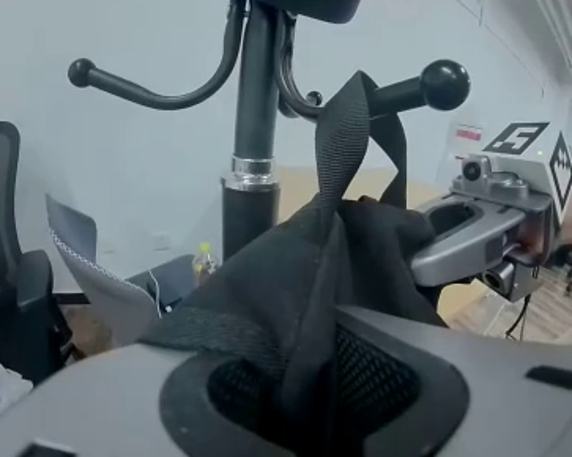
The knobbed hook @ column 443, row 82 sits 68 millimetres from the camera.
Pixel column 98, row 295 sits 409 millimetres from the camera.
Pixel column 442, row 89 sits 70 millimetres from the camera.
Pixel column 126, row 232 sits 1091 millimetres from the camera.
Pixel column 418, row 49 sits 1127 millimetres from the camera.
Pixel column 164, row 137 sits 945 millimetres from the camera.
